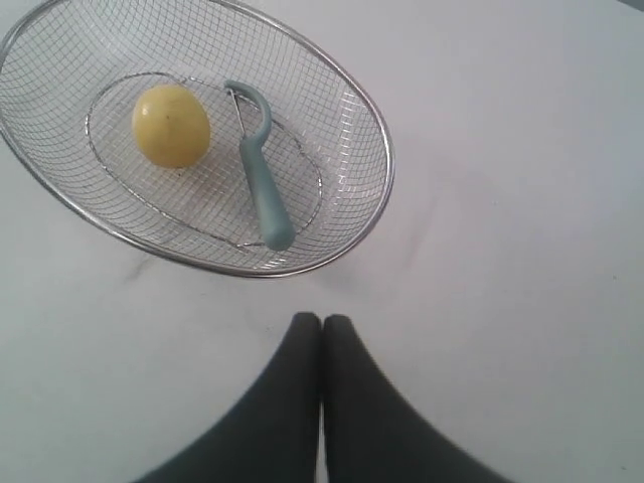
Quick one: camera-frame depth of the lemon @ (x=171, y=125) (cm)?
roughly 36.4 cm
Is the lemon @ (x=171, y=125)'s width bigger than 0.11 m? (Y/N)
N
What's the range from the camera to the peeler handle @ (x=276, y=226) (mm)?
roughly 365 mm
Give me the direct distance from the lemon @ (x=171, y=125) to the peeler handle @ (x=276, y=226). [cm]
roughly 10.7 cm
